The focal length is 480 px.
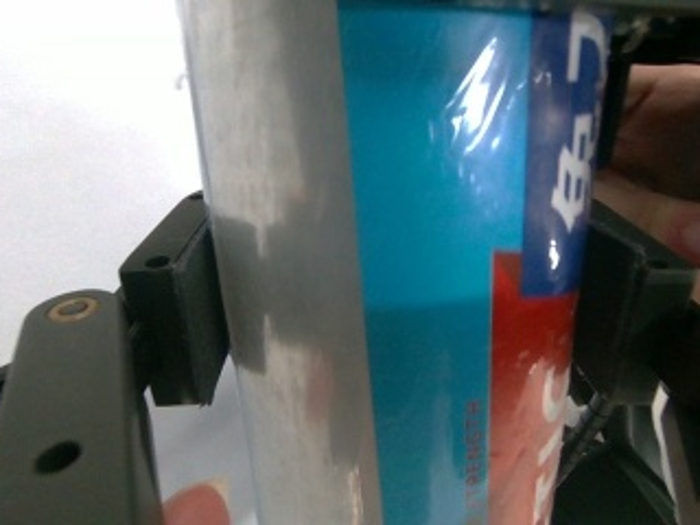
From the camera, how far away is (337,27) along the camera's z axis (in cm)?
6.1

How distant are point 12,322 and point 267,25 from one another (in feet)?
0.416

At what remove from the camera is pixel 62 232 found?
159 millimetres

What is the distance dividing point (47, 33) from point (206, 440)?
16.3cm

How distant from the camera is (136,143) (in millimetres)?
191

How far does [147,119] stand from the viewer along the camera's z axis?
19.9 centimetres

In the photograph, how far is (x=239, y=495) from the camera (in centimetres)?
16.6

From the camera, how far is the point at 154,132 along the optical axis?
19.9 centimetres

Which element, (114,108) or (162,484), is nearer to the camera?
(162,484)

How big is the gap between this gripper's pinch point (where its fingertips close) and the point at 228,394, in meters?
0.102

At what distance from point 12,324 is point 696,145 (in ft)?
0.664

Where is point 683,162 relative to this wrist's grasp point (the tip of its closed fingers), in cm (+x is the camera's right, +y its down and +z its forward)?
(8.9, -2.4, 2.6)

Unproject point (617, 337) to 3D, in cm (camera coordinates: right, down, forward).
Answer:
(4.6, 1.3, 8.0)

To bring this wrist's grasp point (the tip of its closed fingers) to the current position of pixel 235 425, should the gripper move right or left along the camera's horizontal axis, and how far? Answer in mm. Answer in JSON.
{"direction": "left", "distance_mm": 49}

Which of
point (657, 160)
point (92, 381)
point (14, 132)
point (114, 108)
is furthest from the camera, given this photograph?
point (114, 108)

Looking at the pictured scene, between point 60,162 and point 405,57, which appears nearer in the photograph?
point 405,57

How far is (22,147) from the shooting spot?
16.0 cm

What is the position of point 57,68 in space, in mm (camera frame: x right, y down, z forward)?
(-109, -73, 179)

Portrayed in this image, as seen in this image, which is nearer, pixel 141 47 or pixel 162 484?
pixel 162 484

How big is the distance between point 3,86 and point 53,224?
0.052 metres

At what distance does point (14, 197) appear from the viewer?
0.153 m

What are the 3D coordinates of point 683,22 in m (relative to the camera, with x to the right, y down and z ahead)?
(0.070, -0.050, 0.097)

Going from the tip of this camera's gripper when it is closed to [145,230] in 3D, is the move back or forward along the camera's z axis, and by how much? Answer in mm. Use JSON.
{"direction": "forward", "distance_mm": 72}

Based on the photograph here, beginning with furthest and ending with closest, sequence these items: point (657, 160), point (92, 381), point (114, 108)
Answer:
point (114, 108), point (657, 160), point (92, 381)

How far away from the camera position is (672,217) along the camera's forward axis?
11.5 cm

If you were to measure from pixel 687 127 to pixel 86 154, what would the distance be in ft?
0.644

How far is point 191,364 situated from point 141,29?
192 millimetres
